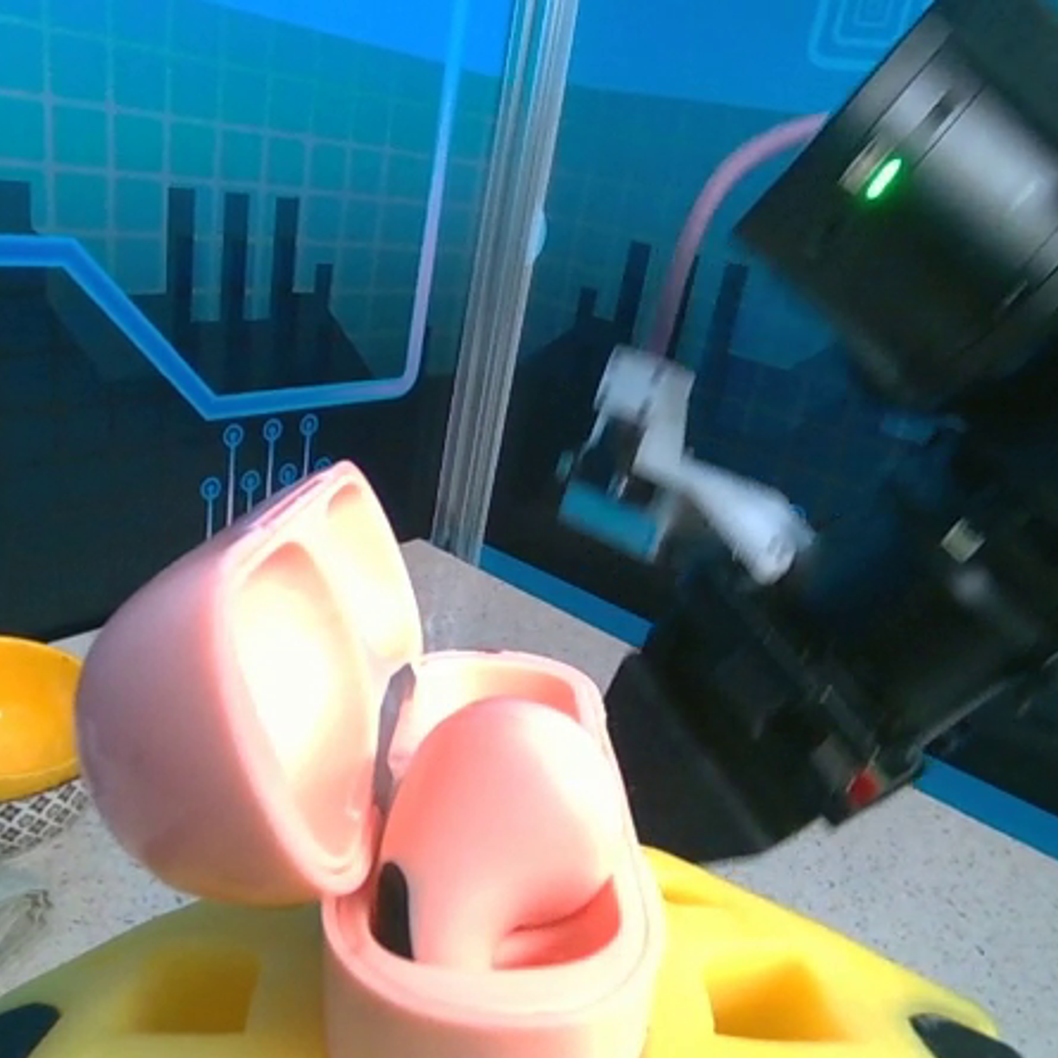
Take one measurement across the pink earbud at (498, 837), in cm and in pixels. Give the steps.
Physical span ≈ 1.4 cm
Endpoints: (393, 807), (612, 870)
Span in the image = √((612 - 393)² + (870 - 807)²) = 228 px
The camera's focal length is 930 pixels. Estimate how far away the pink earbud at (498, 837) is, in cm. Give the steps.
Depth = focal length · physical span / span in the image = 930 · 1.4 / 228 = 5.7 cm
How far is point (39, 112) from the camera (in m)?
0.506
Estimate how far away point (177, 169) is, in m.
0.580
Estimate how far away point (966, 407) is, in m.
0.208
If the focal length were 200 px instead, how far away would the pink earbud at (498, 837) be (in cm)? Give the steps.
Depth = focal length · physical span / span in the image = 200 · 1.4 / 228 = 1.2 cm
